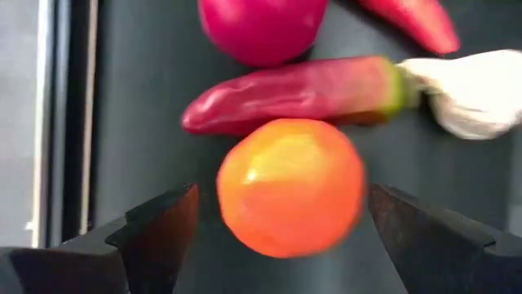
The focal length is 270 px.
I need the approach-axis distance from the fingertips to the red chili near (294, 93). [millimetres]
48 millimetres

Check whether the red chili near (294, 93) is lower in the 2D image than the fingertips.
no

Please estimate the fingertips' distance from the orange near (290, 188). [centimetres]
0.3 centimetres

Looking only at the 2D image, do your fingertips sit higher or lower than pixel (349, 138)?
lower

